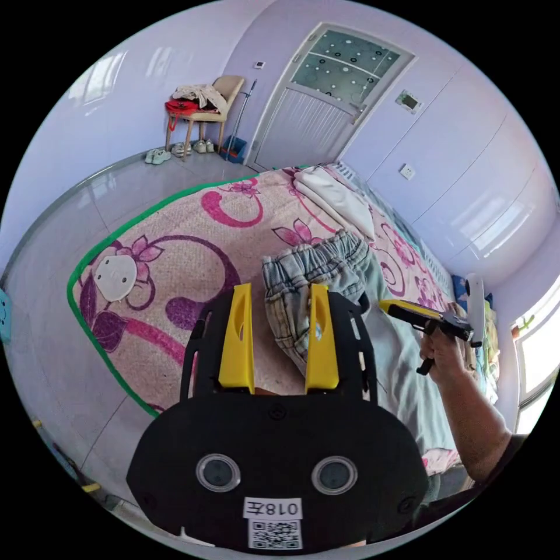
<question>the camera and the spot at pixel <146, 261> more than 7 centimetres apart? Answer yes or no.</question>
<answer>yes</answer>
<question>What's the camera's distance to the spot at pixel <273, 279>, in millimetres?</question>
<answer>It's about 176 millimetres away.</answer>
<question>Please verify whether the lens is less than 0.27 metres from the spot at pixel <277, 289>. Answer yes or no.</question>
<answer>yes</answer>
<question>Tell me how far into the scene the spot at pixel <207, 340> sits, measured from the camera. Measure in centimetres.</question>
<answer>Somewhere near 7.6 centimetres.</answer>
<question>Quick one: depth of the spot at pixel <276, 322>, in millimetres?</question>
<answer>The depth is 169 millimetres.</answer>
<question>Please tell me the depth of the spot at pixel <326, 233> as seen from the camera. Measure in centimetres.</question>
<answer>The spot at pixel <326, 233> sits about 38.7 centimetres away.</answer>
